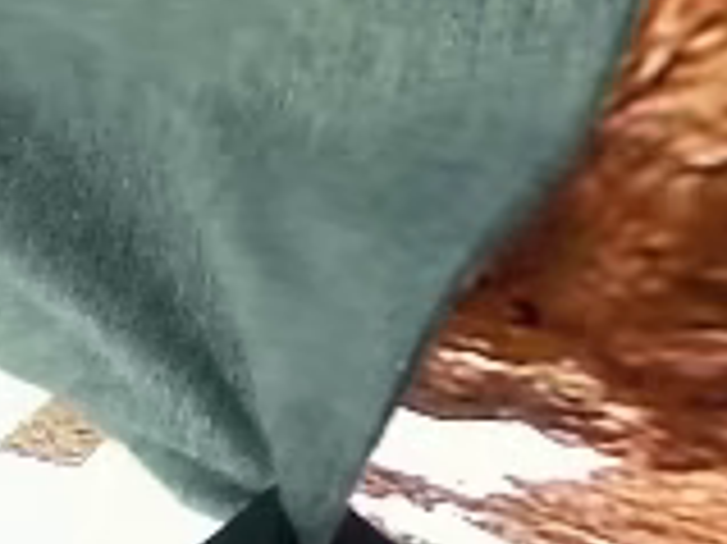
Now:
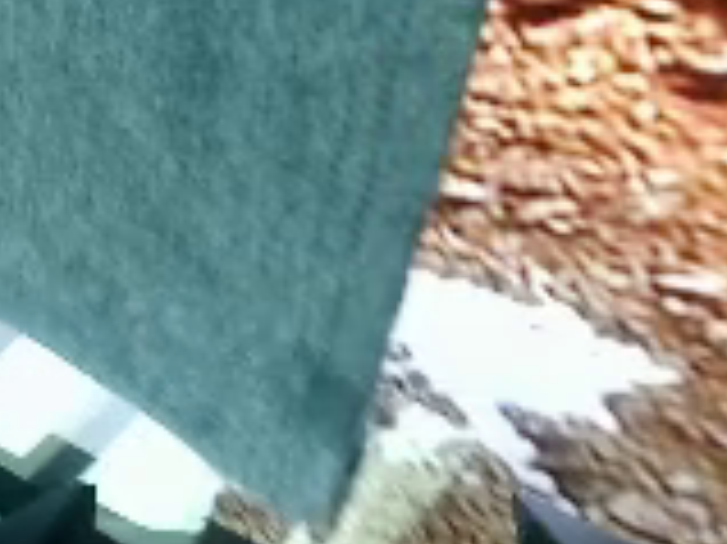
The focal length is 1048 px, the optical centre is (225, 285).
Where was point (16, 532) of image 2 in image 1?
on the gripper
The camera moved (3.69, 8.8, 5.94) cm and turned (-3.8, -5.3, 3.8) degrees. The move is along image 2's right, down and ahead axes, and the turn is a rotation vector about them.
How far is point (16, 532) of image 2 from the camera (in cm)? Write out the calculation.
Same point in image 1: it moves with the camera, so can't triangulate
Estimated depth: about 17.2 cm
